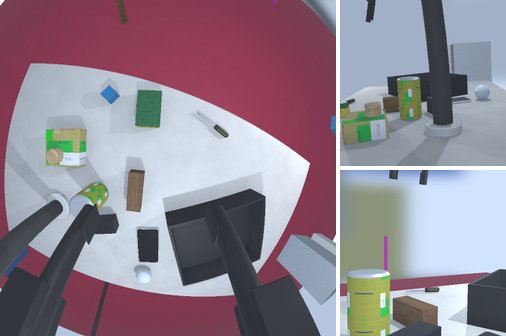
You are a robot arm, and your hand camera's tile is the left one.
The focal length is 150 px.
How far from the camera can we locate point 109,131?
39.1 cm

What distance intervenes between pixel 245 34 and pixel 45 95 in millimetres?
1852

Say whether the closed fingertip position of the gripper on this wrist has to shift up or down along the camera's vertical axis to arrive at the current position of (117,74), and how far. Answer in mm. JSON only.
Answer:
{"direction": "up", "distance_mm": 298}

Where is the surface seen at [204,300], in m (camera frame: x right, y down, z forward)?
(0.512, 1.855, 1.565)

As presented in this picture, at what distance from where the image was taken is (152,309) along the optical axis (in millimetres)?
1519

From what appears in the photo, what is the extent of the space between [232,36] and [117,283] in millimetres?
2067

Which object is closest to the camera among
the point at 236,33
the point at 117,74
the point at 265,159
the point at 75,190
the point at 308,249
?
the point at 117,74

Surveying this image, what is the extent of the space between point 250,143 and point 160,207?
13.35 inches

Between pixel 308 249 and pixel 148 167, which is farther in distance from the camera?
pixel 308 249

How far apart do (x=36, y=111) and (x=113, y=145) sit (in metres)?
0.314

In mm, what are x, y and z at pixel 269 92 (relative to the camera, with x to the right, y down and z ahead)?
(1027, -762, 1191)

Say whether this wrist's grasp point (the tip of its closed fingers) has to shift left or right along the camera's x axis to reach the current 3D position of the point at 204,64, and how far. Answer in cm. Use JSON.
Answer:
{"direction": "right", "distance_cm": 32.7}

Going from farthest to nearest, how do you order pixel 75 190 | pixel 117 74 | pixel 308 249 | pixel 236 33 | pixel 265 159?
pixel 308 249, pixel 236 33, pixel 265 159, pixel 75 190, pixel 117 74

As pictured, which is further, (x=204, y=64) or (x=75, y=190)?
(x=204, y=64)

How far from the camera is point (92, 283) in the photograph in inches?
53.77

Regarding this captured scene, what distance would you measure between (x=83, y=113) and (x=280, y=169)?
2.192ft

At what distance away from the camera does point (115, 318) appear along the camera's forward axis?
1.537 metres

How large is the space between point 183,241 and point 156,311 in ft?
7.000

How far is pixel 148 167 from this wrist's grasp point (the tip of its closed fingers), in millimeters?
308

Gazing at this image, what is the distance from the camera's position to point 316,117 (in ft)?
4.234

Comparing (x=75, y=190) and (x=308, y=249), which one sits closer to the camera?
(x=75, y=190)

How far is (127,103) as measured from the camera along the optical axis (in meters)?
0.383

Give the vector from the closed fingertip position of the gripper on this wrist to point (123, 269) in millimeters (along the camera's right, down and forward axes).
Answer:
(-148, 335, 353)

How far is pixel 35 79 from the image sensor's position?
330 millimetres

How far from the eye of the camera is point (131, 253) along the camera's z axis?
456mm

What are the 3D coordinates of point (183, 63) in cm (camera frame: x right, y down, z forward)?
(13.5, -88.0, 109.2)

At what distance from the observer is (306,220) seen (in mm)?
1525
